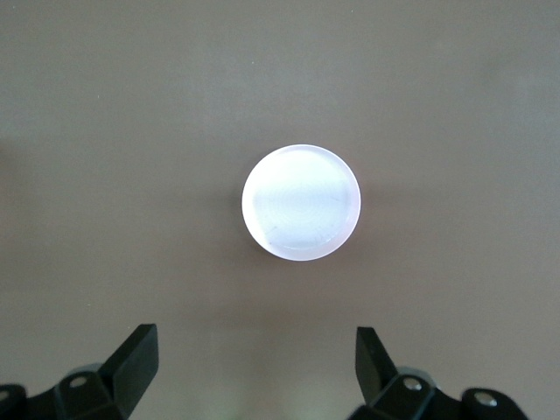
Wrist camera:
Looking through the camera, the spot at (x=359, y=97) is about 51.2 cm away.
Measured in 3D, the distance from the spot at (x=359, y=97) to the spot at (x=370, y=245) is 23.7 cm.
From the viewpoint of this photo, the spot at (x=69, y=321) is 59.7 cm away.
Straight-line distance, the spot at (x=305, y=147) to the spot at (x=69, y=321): 51.4 cm.
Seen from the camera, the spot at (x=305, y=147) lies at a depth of 51.6 cm.
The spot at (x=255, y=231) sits 54.7 cm from the camera.
